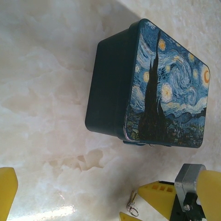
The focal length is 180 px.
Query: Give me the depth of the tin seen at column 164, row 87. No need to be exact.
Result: 21 centimeters.
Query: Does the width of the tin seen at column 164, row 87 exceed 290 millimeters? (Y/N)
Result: N.
